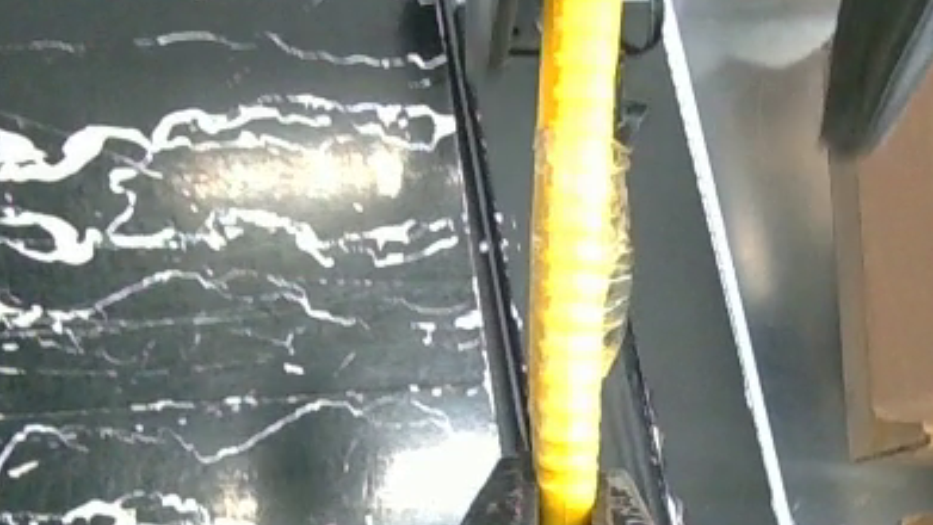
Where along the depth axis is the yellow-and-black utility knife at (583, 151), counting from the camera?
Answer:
11.5cm
